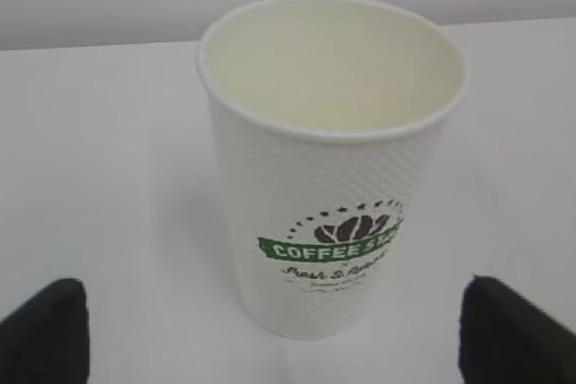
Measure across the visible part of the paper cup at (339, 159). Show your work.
Real size ≈ 7.0 cm
Endpoints: (223, 181), (432, 143)
Apparent size = √((432 - 223)² + (181 - 143)²) = 212 px
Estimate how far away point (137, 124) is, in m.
0.363
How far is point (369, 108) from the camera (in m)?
0.247
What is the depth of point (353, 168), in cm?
17.8
